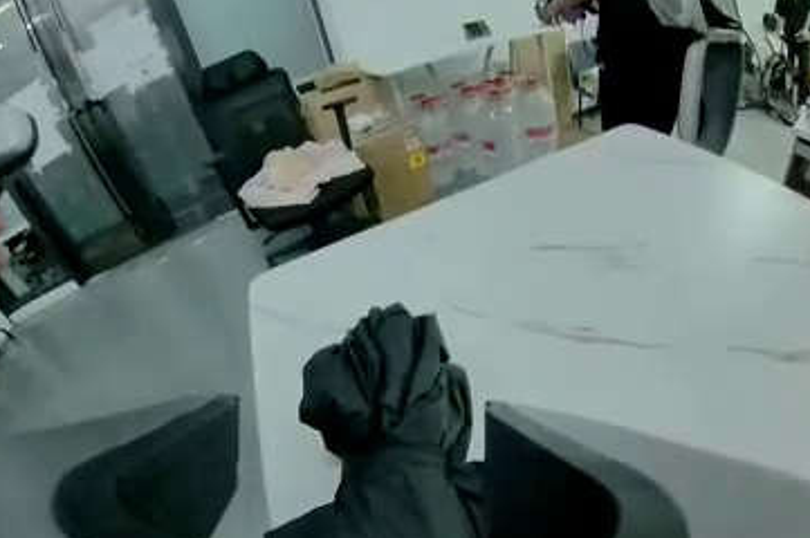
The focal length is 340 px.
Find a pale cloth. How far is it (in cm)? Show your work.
Location: (290, 175)
Edges: (240, 190), (357, 159)
Size in pixels = √((357 - 240)² + (190 - 159)²) = 121 px
Physical size ≈ 51.2 cm
Depth = focal length · physical size / size in pixels = 340 · 51.2 / 121 = 143.9 cm
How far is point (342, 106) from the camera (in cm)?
137.3
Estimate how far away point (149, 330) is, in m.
1.712
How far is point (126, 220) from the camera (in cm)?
226.2
